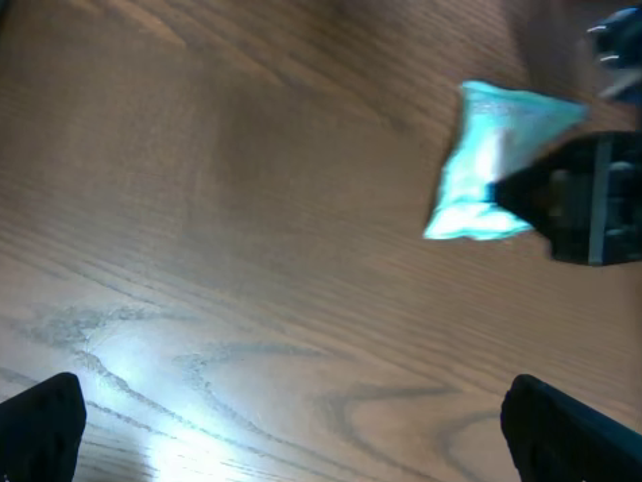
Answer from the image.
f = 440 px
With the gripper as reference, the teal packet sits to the right.
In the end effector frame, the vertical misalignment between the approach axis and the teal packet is 0.6 cm up.
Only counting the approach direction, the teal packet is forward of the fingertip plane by 29.5 cm.
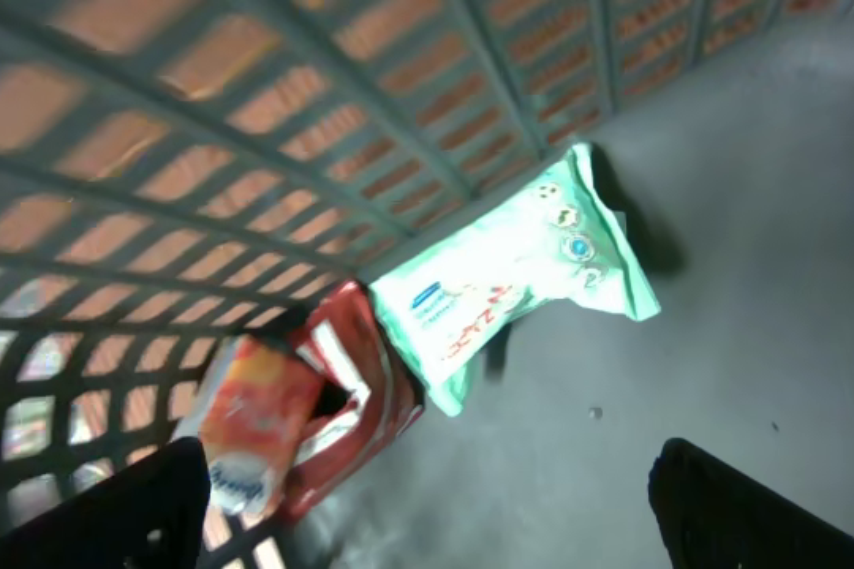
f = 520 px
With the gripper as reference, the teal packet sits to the right.
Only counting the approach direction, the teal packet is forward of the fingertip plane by 13.2 cm.
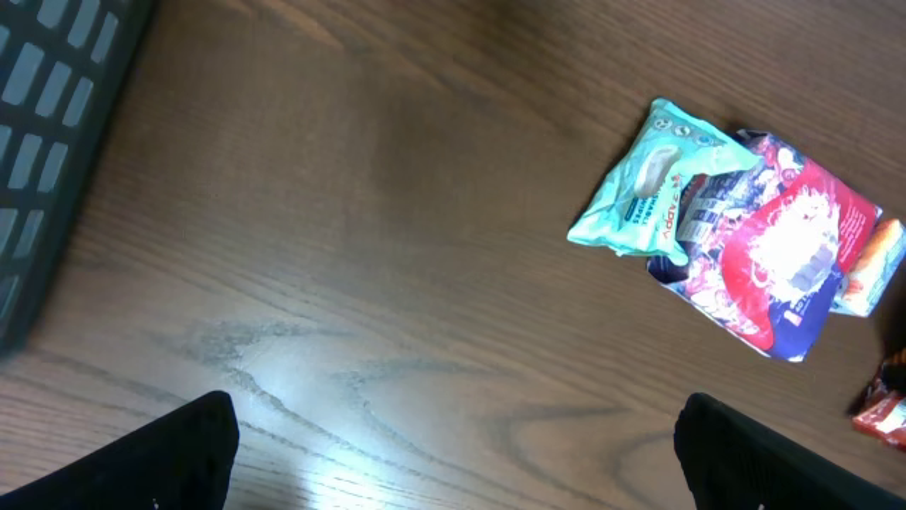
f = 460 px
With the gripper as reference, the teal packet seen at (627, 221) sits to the right.
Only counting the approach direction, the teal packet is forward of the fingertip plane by 22.3 cm.
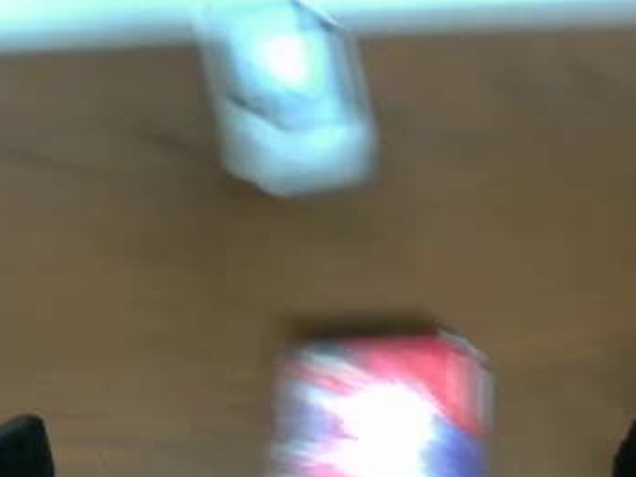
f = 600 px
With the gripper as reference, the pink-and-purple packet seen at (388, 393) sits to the right.
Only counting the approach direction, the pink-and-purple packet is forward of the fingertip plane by 22.4 cm.
